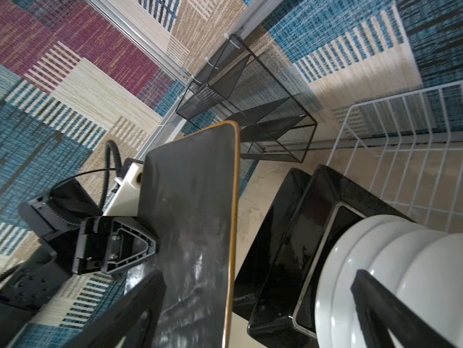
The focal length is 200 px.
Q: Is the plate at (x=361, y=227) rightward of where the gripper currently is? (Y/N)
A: Y.
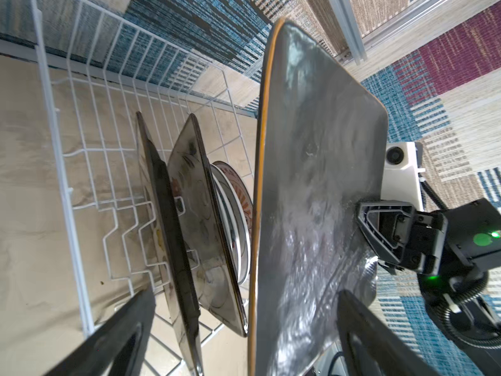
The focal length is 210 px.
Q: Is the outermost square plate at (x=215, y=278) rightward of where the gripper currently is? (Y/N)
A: N.
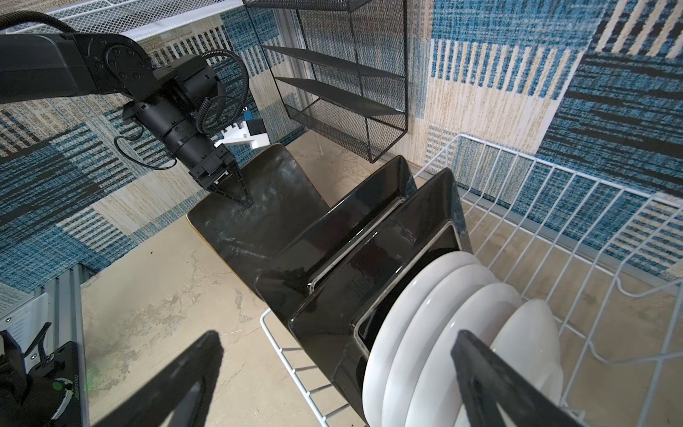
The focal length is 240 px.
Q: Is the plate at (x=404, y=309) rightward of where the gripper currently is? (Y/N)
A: Y.
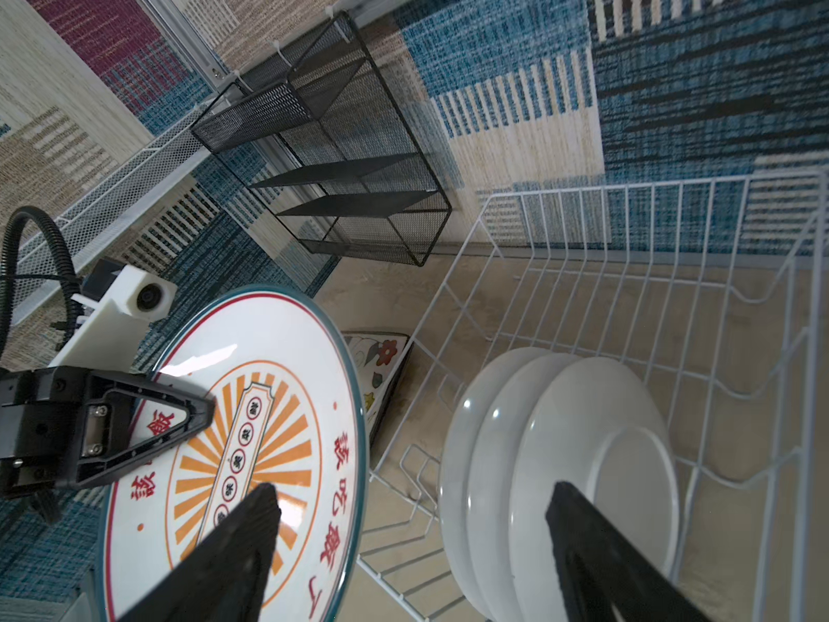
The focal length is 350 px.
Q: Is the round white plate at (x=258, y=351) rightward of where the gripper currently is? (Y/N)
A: N.
